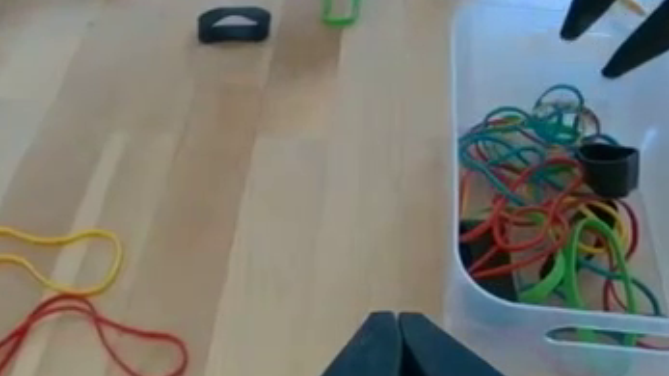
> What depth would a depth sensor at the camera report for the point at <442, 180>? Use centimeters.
Around 38.1 cm
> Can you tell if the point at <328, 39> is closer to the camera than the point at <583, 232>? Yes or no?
No
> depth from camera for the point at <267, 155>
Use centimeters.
Around 39.1 cm
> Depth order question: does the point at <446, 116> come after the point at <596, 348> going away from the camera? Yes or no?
Yes
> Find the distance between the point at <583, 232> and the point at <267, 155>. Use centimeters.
Around 18.9 cm
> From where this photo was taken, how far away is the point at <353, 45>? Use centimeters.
Around 46.7 cm
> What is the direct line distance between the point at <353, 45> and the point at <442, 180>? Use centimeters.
Around 14.1 cm
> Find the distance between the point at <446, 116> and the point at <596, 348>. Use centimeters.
Around 20.0 cm
